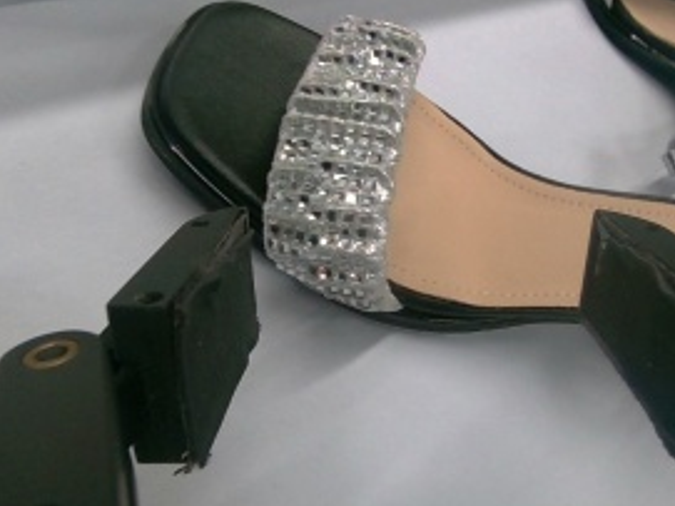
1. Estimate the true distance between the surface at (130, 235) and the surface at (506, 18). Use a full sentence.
The surface at (130, 235) and the surface at (506, 18) sit about 8.1 inches from each other.
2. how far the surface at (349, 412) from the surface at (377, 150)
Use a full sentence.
The real-world distance between the surface at (349, 412) and the surface at (377, 150) is approximately 2.7 inches.
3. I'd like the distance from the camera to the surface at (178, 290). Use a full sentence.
The estimated depth of the surface at (178, 290) from the camera is 3.0 inches.
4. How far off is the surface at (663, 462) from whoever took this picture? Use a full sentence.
The distance between the lens and the surface at (663, 462) is 6.5 inches.
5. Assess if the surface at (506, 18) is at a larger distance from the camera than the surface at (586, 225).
yes
